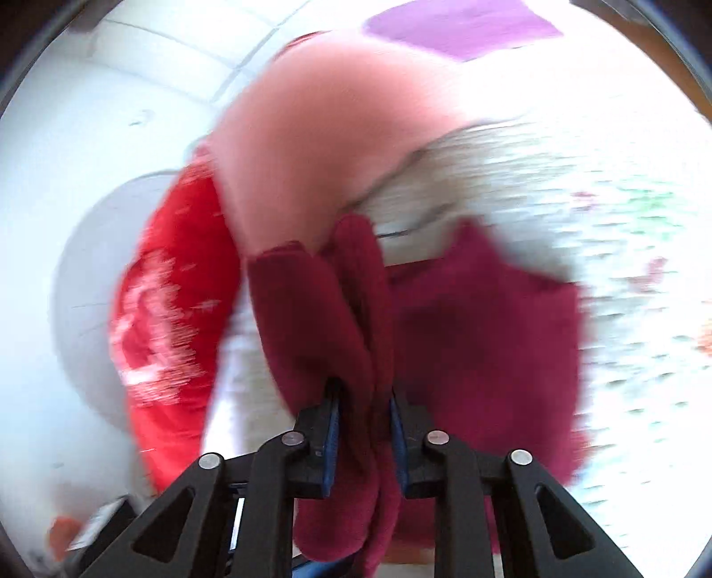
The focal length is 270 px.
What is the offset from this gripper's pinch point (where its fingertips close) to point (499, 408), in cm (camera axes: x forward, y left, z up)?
(2.6, -9.3, -2.6)

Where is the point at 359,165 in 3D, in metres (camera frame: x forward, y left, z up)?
(0.251, -0.003, 0.151)

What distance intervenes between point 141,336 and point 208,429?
23.5 cm

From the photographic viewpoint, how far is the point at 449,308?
0.647ft

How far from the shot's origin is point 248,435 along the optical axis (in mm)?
396

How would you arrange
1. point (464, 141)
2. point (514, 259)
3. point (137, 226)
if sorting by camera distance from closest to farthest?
point (514, 259) → point (464, 141) → point (137, 226)

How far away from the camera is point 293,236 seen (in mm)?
302

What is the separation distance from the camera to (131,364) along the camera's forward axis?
42.0cm

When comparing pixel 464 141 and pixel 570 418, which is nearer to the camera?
pixel 570 418

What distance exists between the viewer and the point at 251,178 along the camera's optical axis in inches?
11.21

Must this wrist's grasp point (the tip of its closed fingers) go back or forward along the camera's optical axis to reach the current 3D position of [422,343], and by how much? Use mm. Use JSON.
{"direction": "forward", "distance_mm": 69}

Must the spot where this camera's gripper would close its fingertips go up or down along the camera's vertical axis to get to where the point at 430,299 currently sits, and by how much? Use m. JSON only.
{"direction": "up", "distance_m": 0.047}

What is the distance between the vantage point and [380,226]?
0.958 ft

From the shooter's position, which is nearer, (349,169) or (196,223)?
(349,169)

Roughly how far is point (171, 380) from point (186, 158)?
5.165 ft

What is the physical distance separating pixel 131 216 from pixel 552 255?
1.613m

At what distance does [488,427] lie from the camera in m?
0.154

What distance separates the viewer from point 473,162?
229 mm

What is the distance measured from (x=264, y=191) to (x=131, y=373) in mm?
471

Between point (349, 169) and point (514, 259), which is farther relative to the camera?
point (349, 169)

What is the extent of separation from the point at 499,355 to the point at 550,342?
39 mm

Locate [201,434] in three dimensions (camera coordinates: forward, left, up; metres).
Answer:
(0.450, 0.313, -0.245)

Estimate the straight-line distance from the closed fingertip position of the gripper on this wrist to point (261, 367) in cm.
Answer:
31.6

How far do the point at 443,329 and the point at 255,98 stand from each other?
0.362m

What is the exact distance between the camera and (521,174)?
0.638 ft

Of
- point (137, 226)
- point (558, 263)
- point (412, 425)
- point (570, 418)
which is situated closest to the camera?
point (412, 425)

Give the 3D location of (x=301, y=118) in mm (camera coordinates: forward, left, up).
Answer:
(228, 57, 201)
